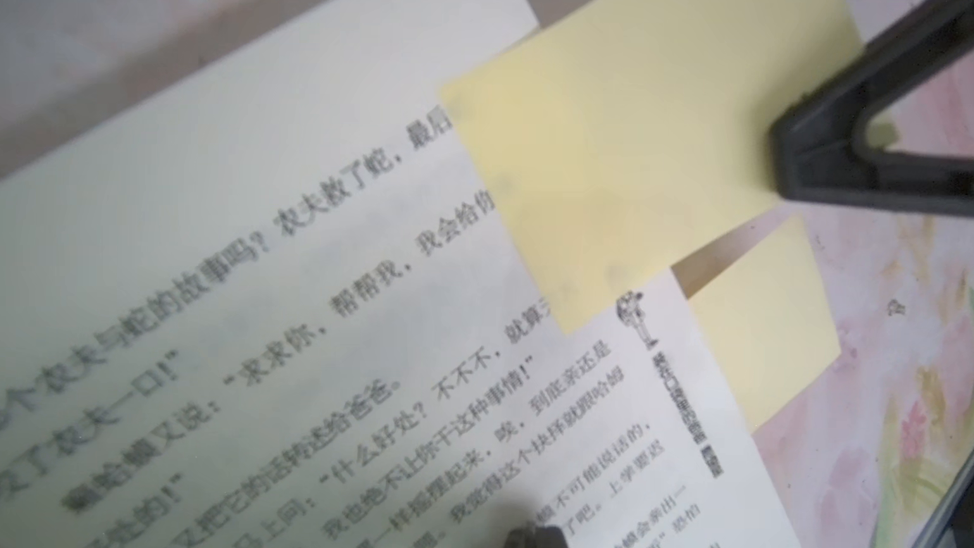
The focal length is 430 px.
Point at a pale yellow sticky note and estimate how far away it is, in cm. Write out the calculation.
Position in the image: (612, 124)
Edges: (500, 213), (846, 6)
Apparent size = sqrt((846 - 500)^2 + (213 - 6)^2) = 403 px
Real size: about 8.4 cm
Distance = focal length * real size / apparent size = 430 * 8.4 / 403 = 9.0 cm
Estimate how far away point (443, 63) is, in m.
0.079
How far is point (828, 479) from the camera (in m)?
0.187
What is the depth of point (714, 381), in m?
0.116
